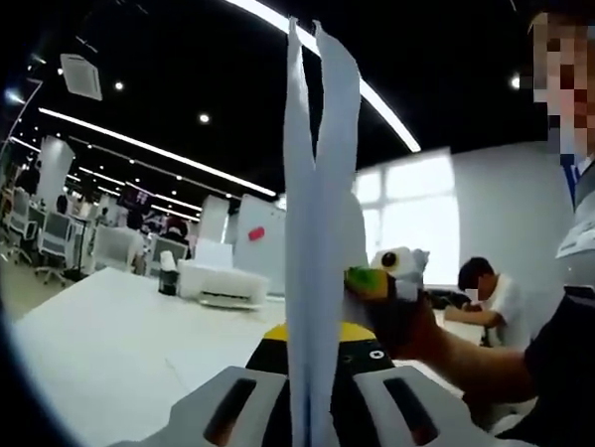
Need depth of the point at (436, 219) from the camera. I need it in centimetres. 211 cm
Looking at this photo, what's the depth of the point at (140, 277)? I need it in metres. 0.79 m
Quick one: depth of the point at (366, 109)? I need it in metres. 2.21 m
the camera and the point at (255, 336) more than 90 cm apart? no
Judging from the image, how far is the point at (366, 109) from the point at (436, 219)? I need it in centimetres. 160 cm
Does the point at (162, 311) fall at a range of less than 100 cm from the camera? yes
